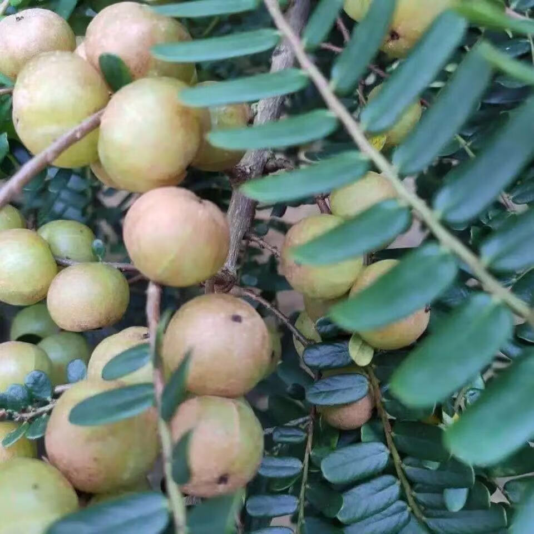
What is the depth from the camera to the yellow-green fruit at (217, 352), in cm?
12.7
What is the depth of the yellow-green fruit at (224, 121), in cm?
15.0
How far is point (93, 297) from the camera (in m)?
0.174
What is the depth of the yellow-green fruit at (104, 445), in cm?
12.2
